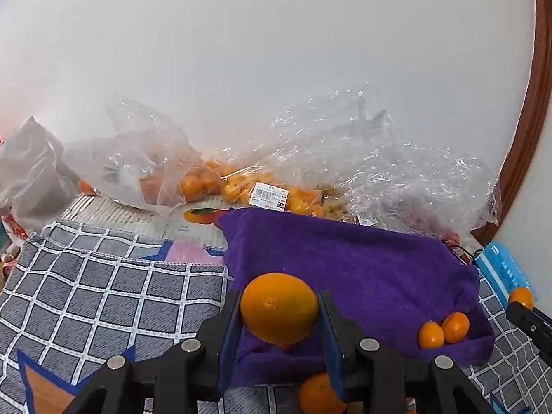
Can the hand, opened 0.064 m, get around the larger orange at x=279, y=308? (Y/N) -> Y
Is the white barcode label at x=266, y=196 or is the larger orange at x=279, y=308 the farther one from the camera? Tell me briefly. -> Farther: the white barcode label
